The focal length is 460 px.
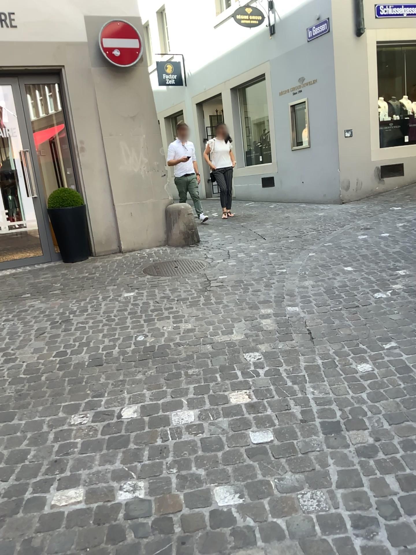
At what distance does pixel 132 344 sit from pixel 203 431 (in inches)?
45.1

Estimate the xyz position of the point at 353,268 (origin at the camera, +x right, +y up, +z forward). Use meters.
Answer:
(1.33, 0.06, 4.25)

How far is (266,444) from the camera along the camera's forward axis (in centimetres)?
201

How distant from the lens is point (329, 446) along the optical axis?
6.41ft

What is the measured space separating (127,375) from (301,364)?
3.34ft

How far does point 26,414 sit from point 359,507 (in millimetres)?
1687

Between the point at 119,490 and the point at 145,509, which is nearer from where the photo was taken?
the point at 145,509

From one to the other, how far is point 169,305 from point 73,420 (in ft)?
5.25

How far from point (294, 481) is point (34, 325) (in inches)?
101

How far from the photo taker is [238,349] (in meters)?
2.94

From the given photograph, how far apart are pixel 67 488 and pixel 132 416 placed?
1.68 feet

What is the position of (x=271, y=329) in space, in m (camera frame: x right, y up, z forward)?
(0.43, -0.37, 3.18)

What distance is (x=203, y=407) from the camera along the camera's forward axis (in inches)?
92.0

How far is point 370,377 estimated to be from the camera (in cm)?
244

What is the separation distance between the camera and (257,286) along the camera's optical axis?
4.08 meters

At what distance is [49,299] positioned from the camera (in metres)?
4.27

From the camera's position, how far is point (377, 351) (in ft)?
8.93

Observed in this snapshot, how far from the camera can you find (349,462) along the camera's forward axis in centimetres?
185

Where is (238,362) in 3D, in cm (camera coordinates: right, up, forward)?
(18, -52, 277)
